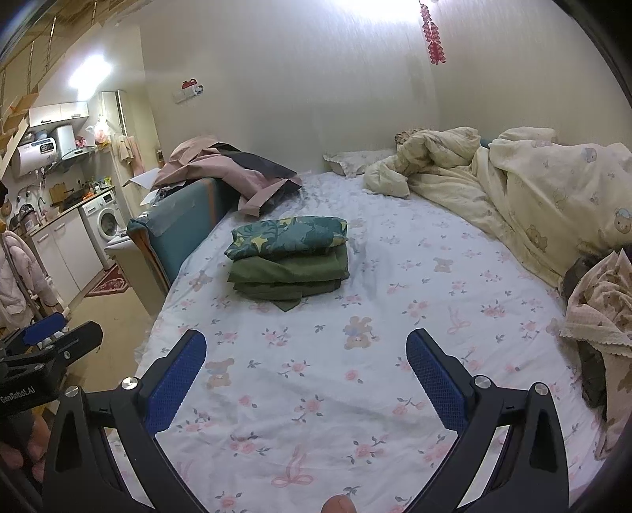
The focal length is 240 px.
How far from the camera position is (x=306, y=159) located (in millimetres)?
1634

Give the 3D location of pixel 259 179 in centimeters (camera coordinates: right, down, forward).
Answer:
(-21.5, -37.6, 104.4)

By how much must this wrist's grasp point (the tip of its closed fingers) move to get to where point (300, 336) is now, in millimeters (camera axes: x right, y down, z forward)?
(-14, 96, 292)

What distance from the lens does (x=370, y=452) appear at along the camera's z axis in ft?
0.732

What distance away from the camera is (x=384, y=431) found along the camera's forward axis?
24.4 cm

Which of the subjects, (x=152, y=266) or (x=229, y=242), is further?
(x=229, y=242)

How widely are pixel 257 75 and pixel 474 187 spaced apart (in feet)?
4.974

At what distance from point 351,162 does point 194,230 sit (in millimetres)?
1049

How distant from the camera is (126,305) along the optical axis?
143.9 cm

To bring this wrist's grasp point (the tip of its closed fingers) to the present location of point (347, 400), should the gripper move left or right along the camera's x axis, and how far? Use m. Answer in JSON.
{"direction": "right", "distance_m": 0.055}

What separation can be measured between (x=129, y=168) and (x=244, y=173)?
2614mm

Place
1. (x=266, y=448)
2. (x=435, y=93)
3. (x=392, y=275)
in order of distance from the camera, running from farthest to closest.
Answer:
1. (x=435, y=93)
2. (x=392, y=275)
3. (x=266, y=448)

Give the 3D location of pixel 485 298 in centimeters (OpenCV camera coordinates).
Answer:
(36.1, 7.3, 39.4)

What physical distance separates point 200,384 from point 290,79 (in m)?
1.773

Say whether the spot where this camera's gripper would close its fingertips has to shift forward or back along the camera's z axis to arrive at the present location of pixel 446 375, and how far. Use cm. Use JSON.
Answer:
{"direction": "back", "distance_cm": 5.8}

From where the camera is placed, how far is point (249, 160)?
1152 mm

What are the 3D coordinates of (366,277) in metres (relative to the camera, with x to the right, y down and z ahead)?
(0.132, 0.033, 0.535)

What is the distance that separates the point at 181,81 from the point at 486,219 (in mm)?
1993

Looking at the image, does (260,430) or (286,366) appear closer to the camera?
(260,430)

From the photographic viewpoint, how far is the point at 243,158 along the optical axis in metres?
1.143

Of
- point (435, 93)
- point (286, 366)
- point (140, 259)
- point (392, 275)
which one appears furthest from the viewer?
point (435, 93)

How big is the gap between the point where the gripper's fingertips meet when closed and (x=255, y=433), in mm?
245

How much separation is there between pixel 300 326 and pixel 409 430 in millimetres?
270

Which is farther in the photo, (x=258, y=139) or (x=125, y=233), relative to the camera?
(x=258, y=139)

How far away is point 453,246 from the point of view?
57.4 cm

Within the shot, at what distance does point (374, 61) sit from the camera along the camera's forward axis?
4.136ft

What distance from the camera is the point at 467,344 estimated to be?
32.2 cm
